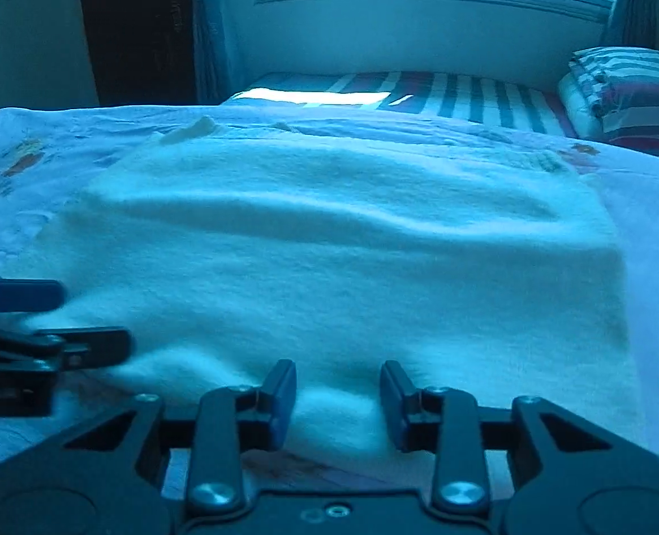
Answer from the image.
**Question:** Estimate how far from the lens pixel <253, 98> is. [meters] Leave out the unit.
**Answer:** 1.549

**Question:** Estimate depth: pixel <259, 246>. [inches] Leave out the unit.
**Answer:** 7.8

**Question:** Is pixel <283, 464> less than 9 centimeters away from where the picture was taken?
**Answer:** No.

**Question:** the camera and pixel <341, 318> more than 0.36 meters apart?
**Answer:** No.

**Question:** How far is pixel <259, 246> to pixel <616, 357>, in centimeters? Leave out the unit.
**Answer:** 17.0

